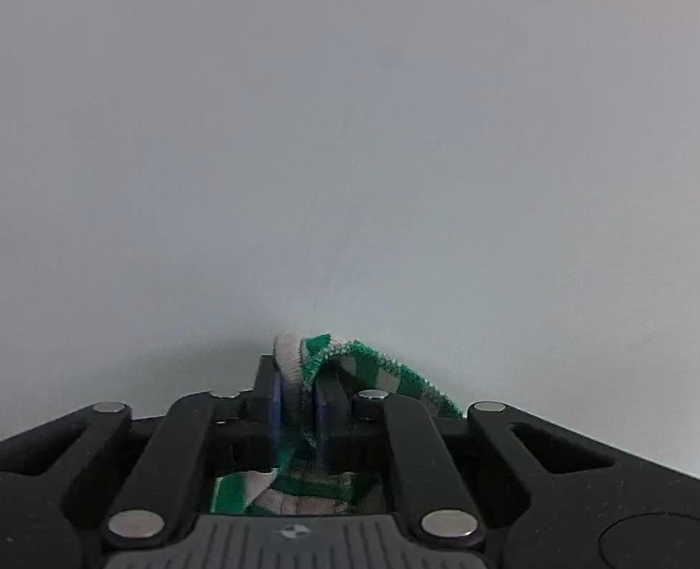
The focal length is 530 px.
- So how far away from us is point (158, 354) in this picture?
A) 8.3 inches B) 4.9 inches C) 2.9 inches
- A
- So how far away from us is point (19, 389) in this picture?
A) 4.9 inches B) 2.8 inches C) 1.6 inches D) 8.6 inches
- D
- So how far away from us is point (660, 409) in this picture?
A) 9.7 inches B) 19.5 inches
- A
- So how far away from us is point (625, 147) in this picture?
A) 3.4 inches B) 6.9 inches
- B
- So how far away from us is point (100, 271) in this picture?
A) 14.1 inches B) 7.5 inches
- B
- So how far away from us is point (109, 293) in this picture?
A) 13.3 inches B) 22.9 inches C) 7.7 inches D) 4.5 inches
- C
